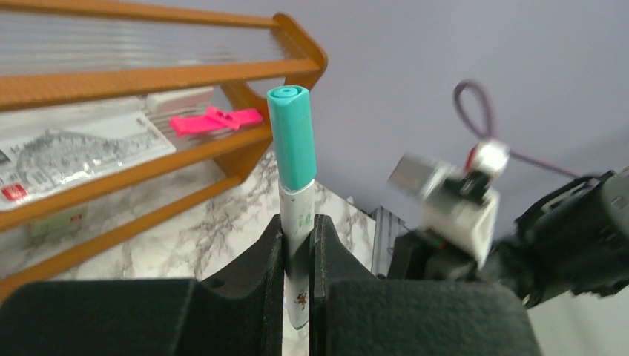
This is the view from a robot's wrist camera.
Looking at this photo, what's the depth of point (62, 54)? In mm, please.
It's about 235 millimetres away.
which of point (467, 110) and point (323, 147) does the camera see from farther away
That would be point (323, 147).
Which is the closer of the two, point (432, 113) or point (98, 138)?
The closer one is point (98, 138).
Measure point (98, 138) to point (55, 31), straight line. In mm, please.
About 122 millimetres, straight-line.
camera to point (226, 41) distance pls
In mm, please.
355 millimetres, roughly.
Can you tell how far point (55, 31) is from the camera? In mm, please.
Roughly 245 millimetres from the viewpoint.
